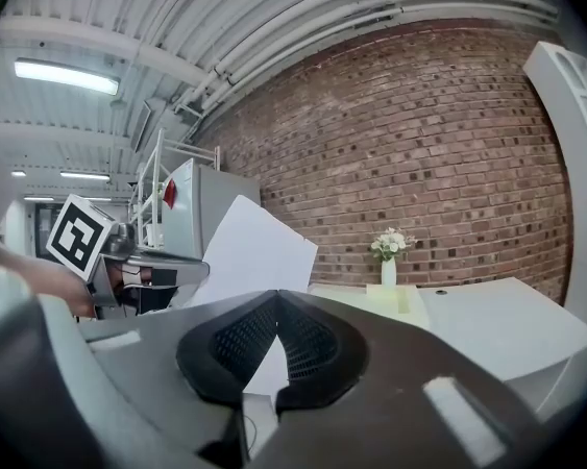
Query: Can you measure the spot at pixel (402, 232) to the spot at pixel (333, 206)? (Unit: centimetres)
Result: 41.2 centimeters.
Query: Can you measure the spot at pixel (215, 156) to the spot at pixel (283, 95)? (Unit: centimetres)
Result: 86.6 centimeters.
Query: Can you measure the spot at pixel (313, 345) to the spot at pixel (260, 166)? (Unit: centimetres)
Result: 129.3 centimeters.
Query: which one closer to camera, the spot at pixel (283, 95) or the spot at pixel (215, 156)?
Result: The spot at pixel (283, 95).
Query: Give the depth of the spot at pixel (333, 206) relative to the camera. (Unit: centimetres)
Result: 92.2 centimeters.
